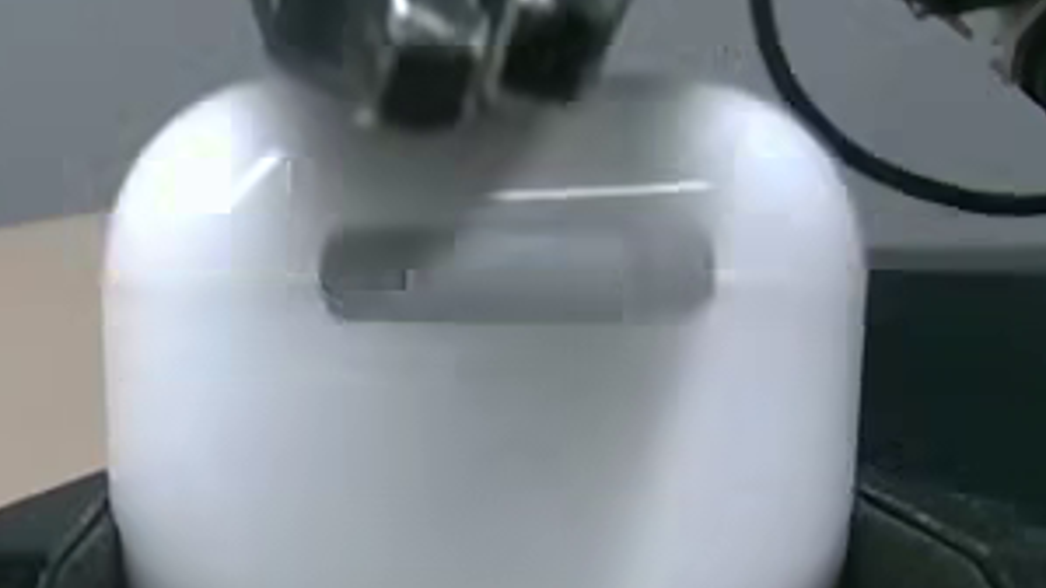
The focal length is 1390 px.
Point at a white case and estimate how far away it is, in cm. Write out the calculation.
Position in the image: (488, 404)
Edges: (110, 400), (855, 400)
Size in the image = 855 - 110 = 745 px
Actual size ~ 4.6 cm
Depth = focal length * actual size / size in the image = 1390 * 4.6 / 745 = 8.6 cm
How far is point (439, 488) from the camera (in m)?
0.085
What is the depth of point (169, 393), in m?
0.085
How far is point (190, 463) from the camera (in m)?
0.086
